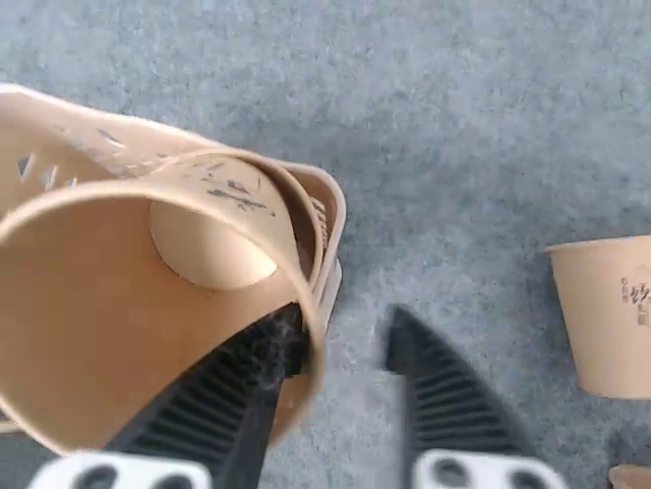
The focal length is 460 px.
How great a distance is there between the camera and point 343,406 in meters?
0.300

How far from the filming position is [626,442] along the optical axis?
28.9 cm

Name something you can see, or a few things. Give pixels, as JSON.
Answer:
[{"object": "paper cup", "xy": [122, 305]}, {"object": "basket", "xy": [330, 219]}]

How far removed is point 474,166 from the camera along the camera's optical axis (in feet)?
1.102

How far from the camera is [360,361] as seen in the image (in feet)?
1.003

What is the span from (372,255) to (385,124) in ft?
0.333

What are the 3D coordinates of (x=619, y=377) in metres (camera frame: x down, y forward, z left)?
(0.073, 0.252, -0.156)

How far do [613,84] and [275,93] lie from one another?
0.845 feet

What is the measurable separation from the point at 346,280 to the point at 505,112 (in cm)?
17.5

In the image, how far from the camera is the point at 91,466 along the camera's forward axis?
2.83 inches

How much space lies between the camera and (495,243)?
1.051 feet

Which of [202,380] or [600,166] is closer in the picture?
[202,380]

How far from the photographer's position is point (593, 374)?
0.865 feet

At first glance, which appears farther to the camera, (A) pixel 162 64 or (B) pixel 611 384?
(A) pixel 162 64

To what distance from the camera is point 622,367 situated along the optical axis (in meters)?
0.251

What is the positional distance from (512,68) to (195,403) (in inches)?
13.84

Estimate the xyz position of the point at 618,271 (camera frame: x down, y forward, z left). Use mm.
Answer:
(14, 248, -153)

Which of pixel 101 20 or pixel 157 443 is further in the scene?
pixel 101 20
